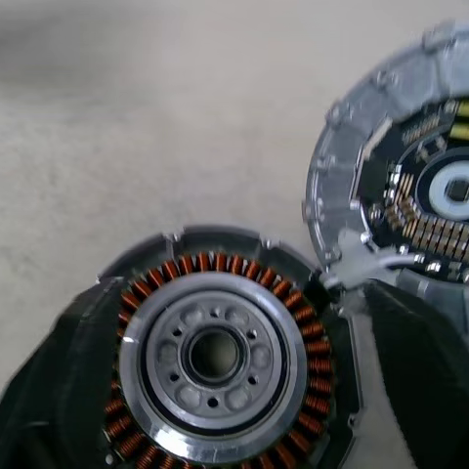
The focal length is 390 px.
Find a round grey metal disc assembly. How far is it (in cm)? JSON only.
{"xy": [212, 361], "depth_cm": 11.2}
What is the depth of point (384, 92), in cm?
11.1
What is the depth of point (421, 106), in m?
0.107
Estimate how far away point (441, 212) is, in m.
0.104
